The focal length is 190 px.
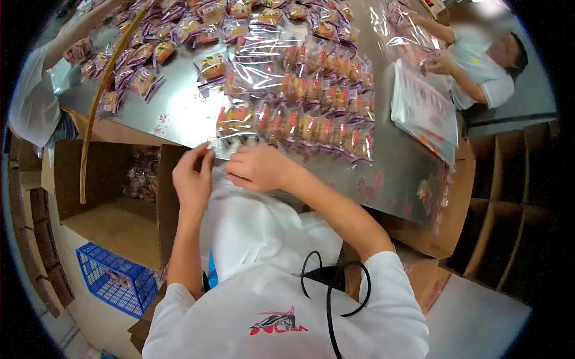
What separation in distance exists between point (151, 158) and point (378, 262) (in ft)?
3.62

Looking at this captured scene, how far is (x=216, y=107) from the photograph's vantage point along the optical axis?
1.231 feet

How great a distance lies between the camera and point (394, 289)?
207mm

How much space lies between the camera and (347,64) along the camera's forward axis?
14.33 inches

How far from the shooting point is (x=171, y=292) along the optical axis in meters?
0.26

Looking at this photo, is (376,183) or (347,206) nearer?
(347,206)

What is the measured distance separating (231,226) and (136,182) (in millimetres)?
822

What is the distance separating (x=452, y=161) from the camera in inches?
19.53

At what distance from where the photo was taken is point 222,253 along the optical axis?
454 mm

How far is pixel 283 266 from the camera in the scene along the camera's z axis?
0.45 meters

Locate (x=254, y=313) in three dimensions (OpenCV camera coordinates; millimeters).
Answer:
(-52, 242, 261)

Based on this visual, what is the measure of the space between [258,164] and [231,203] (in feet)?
0.66

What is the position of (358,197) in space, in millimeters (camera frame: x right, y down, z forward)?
(197, 53, 454)

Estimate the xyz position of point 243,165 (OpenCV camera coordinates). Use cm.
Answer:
(-7.2, -2.2, 32.1)

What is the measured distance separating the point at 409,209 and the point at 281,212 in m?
0.42

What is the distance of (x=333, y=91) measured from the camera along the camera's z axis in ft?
1.18

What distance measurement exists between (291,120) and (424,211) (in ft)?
1.86

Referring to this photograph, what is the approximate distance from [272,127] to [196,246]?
0.28 meters

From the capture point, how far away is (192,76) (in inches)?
14.06
